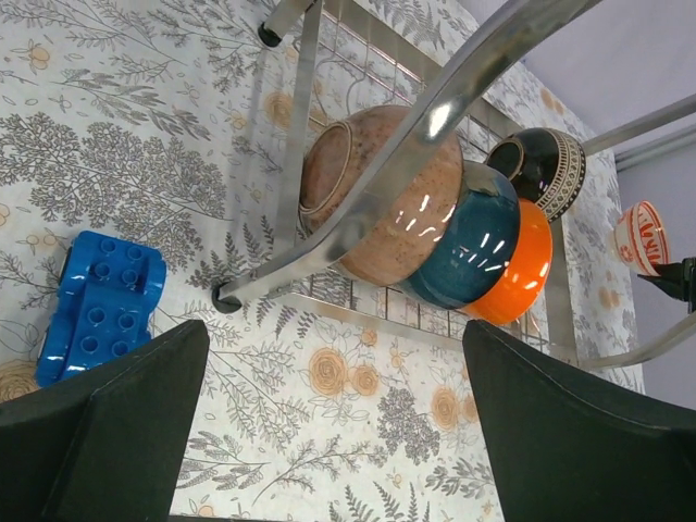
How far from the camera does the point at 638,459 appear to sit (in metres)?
0.063

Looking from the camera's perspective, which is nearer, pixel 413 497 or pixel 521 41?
pixel 521 41

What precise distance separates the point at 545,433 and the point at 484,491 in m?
0.439

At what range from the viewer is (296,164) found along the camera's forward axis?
0.334 metres

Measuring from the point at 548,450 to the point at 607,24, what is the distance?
82.7 cm

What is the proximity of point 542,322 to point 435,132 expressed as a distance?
0.487 meters

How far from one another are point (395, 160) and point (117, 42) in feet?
0.864

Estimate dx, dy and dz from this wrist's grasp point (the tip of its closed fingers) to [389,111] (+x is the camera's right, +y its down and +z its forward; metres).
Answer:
(0.030, -0.117, 0.154)

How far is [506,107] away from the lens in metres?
0.715

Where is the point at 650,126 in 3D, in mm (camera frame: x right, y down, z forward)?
(336, -149, 518)

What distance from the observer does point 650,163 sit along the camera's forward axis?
37.42 inches

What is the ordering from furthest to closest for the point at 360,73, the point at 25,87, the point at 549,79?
the point at 549,79 → the point at 360,73 → the point at 25,87

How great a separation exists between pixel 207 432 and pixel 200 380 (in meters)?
0.202

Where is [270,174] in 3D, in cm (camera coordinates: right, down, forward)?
(-6.7, -7.5, 40.5)

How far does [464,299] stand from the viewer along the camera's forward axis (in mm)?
350

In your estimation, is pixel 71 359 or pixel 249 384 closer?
pixel 71 359

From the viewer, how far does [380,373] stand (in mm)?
424

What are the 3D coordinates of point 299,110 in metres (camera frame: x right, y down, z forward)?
(-0.038, -0.116, 0.361)

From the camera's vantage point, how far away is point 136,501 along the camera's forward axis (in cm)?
9.6

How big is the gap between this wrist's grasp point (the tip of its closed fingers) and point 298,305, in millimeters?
239

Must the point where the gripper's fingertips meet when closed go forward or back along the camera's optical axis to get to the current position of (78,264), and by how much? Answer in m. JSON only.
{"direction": "forward", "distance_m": 0.117}

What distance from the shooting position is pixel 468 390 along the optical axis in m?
0.494

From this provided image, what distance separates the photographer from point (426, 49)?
616 mm

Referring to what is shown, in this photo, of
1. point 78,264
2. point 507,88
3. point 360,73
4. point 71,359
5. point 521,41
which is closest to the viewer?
point 521,41

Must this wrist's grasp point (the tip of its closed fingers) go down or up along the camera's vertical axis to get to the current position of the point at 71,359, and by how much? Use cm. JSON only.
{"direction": "down", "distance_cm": 3.2}

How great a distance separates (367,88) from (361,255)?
11.43 inches

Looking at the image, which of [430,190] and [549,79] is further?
[549,79]
